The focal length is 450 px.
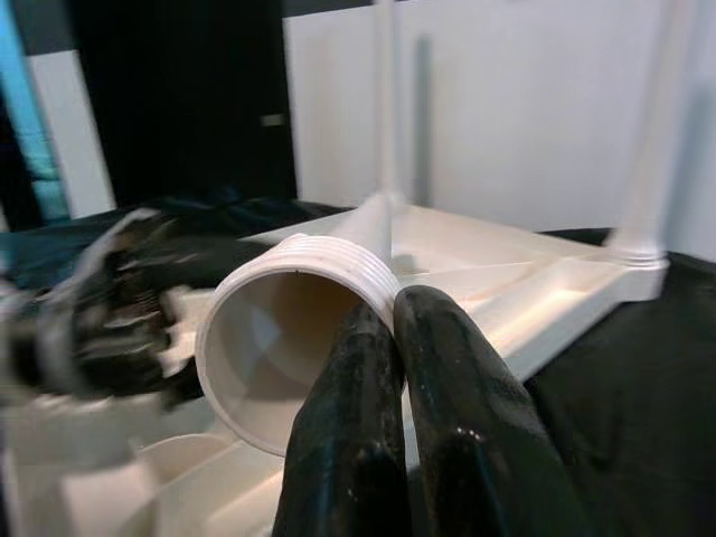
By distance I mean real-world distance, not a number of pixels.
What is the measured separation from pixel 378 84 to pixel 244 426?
0.575 metres

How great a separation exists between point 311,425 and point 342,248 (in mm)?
50

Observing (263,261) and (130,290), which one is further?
(130,290)

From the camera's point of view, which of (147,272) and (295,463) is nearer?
(295,463)

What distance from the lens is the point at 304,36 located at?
0.822m

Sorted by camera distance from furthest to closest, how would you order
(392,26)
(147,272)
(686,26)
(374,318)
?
(392,26)
(686,26)
(147,272)
(374,318)

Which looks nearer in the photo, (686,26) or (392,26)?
(686,26)

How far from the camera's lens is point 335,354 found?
0.077 metres

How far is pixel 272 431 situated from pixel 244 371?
0.63 inches

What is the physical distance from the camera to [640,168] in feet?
1.322

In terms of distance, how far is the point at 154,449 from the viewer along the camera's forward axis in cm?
23.7

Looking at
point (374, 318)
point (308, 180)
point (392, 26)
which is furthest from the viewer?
point (308, 180)

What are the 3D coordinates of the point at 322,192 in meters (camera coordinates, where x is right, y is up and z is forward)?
(-0.068, 0.130, 0.856)

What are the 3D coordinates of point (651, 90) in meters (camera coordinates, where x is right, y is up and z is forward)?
(0.248, 0.146, 0.386)

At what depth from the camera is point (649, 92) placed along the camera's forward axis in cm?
38.7

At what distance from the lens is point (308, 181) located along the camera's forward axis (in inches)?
34.18

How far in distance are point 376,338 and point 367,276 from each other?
0.019 meters

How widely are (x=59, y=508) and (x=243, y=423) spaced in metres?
0.168

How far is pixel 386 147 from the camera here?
2.052ft

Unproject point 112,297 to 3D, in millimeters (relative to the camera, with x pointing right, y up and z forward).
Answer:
(-119, -17, 219)

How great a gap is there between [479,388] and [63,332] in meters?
0.217

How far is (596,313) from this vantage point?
0.406 m

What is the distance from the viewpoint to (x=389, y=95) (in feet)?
1.982
